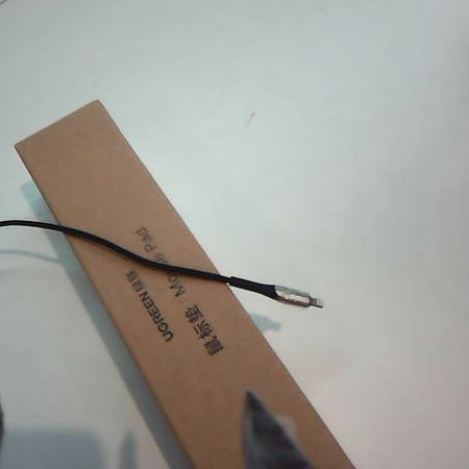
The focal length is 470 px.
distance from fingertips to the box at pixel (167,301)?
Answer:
17.2 centimetres
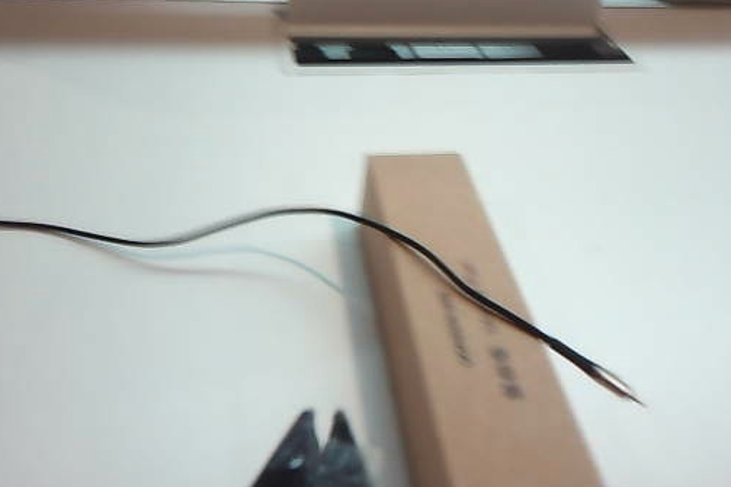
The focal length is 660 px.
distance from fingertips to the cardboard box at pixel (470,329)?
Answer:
24.6 centimetres
